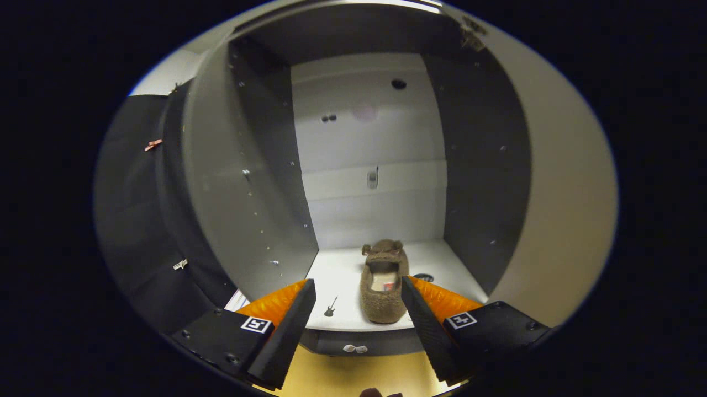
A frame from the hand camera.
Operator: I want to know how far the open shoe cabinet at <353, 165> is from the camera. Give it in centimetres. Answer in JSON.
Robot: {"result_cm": 39.8}
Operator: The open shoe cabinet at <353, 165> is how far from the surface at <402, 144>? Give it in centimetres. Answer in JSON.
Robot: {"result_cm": 12.3}
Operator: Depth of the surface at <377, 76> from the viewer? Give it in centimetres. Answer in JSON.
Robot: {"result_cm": 31.4}
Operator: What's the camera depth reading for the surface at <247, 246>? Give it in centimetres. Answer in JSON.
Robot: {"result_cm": 21.3}
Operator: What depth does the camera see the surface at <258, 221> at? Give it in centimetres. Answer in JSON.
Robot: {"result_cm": 24.9}
